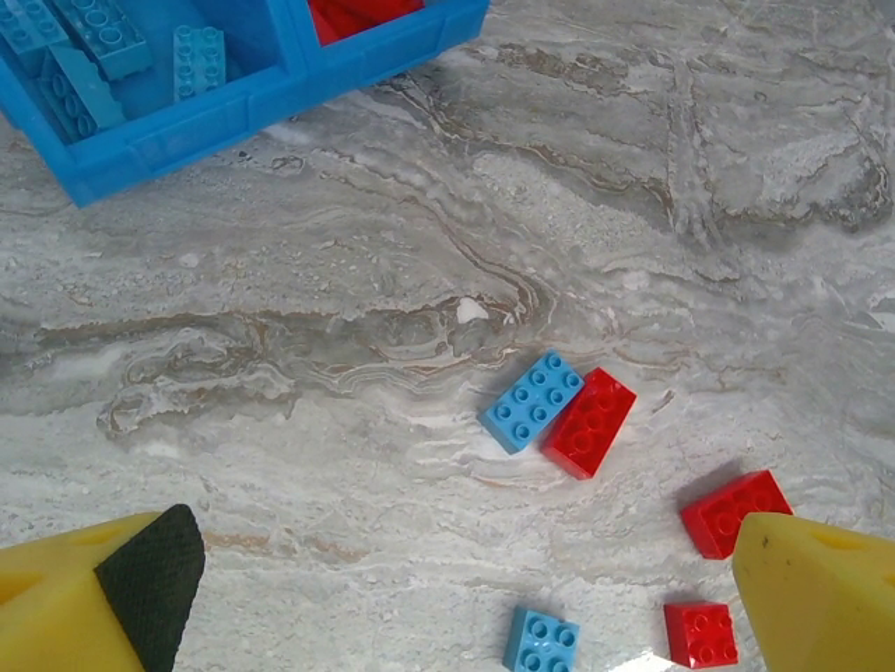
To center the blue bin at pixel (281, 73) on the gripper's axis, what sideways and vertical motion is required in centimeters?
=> 10.9 cm left, 7.3 cm up
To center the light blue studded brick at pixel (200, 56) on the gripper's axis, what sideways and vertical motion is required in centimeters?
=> 17.4 cm left, 8.4 cm up
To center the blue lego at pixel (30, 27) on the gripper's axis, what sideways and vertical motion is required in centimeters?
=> 27.0 cm left, 9.9 cm up
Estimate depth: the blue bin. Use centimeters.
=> 33.0 cm
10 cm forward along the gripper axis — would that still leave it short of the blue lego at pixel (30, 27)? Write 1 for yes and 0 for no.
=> 1
